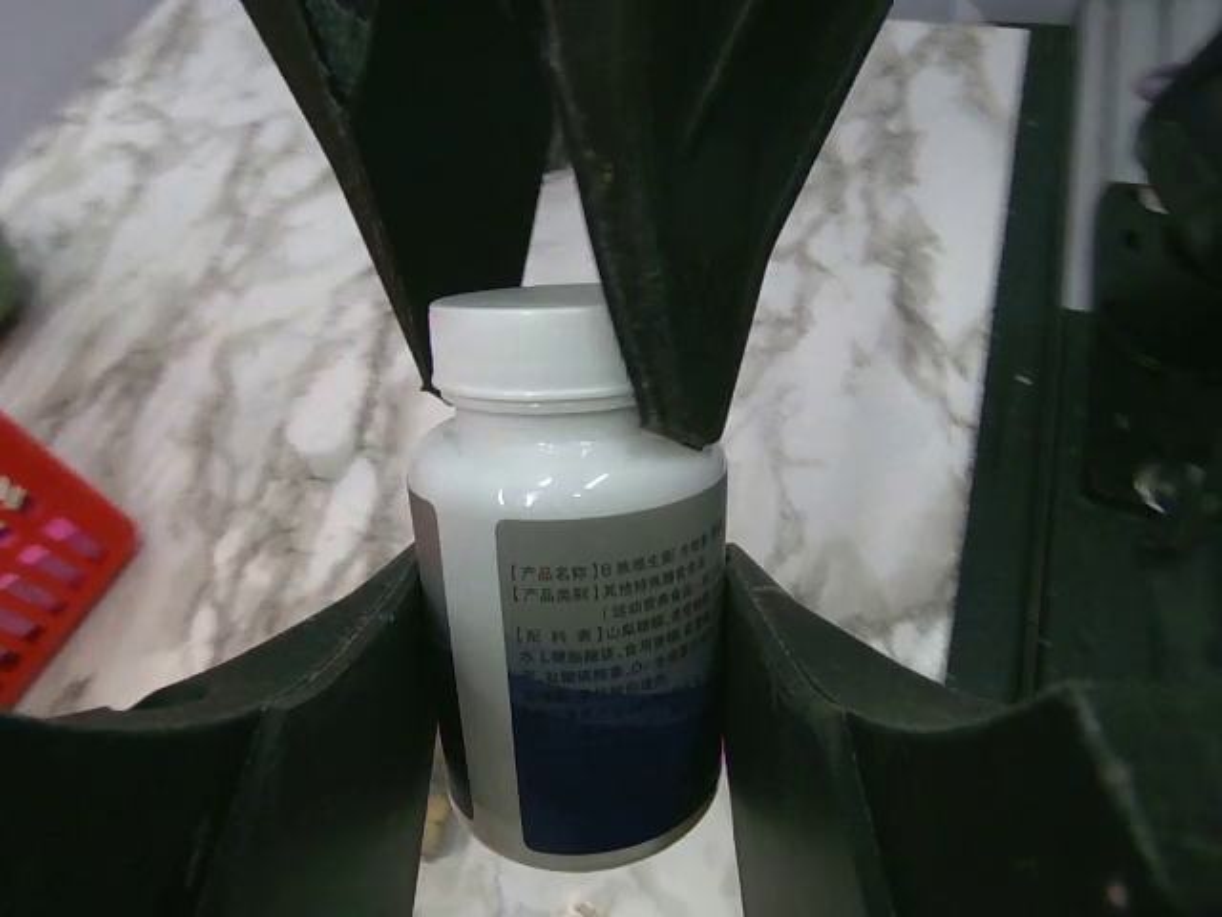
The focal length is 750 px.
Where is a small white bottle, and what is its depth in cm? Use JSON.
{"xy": [569, 526], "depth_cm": 9.6}
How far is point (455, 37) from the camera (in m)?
0.111
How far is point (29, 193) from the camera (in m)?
0.546
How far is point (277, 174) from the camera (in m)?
0.519
